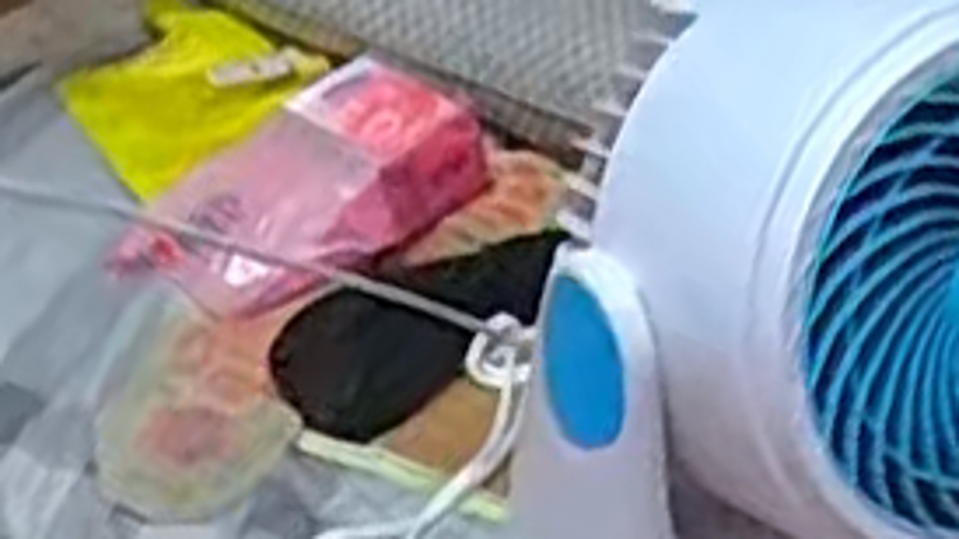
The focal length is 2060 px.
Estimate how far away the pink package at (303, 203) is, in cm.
94.4
